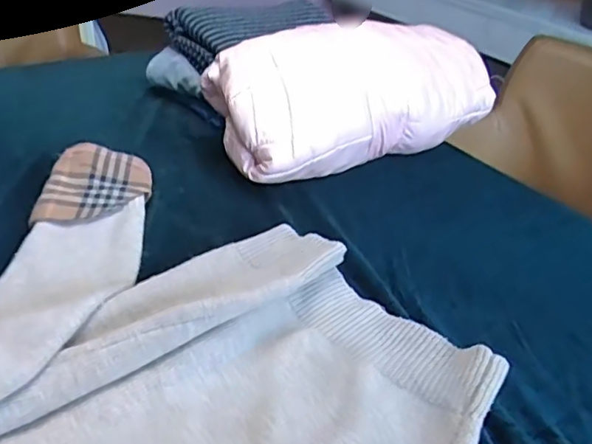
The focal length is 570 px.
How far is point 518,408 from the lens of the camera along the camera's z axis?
46.3 cm

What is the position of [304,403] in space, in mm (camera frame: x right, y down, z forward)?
(6, 135, 422)

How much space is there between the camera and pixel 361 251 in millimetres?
624

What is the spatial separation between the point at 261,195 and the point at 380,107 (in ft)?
0.657

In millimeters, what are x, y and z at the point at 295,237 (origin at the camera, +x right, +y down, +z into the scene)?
(0, 16, 576)

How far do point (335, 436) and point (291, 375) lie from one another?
0.203ft

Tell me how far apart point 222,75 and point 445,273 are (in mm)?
357

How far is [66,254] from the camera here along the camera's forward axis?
1.854ft

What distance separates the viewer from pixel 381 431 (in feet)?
1.342

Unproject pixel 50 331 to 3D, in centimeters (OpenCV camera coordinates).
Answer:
(-18.3, 8.2, 42.4)

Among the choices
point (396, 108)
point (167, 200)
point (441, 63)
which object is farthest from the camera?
point (441, 63)

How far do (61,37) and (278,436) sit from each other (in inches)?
70.98

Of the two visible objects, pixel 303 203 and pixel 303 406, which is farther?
pixel 303 203

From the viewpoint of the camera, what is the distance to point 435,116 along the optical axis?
32.60 inches

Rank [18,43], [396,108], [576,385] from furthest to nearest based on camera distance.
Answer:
[18,43]
[396,108]
[576,385]

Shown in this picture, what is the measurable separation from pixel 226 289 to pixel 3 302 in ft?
0.637

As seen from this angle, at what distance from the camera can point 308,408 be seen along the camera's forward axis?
0.419 m

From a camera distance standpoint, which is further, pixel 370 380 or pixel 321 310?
pixel 321 310

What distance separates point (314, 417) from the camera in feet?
1.354

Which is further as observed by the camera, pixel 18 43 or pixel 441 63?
pixel 18 43

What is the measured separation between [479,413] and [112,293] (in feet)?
1.019

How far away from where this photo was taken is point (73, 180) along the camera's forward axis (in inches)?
25.17

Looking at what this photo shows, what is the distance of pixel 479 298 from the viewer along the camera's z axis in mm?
573
